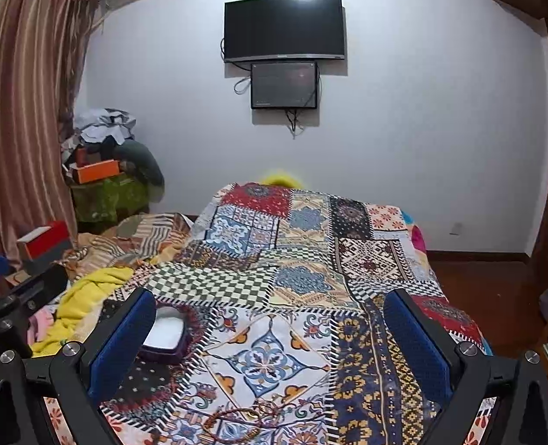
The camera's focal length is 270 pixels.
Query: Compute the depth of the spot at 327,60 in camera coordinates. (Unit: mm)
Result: 1355
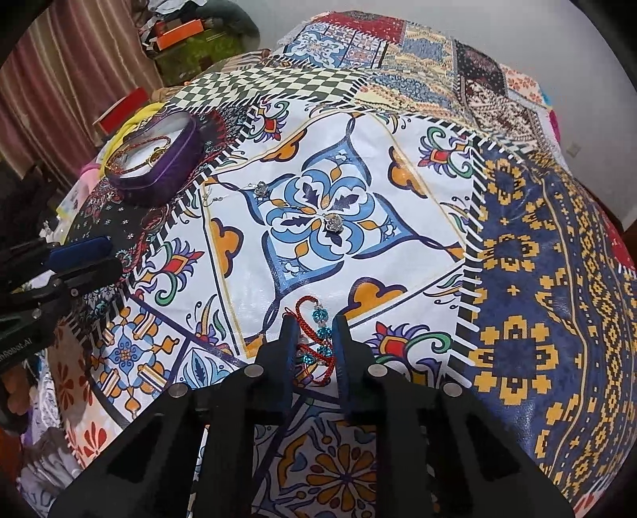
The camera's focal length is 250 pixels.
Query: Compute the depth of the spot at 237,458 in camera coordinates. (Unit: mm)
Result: 44
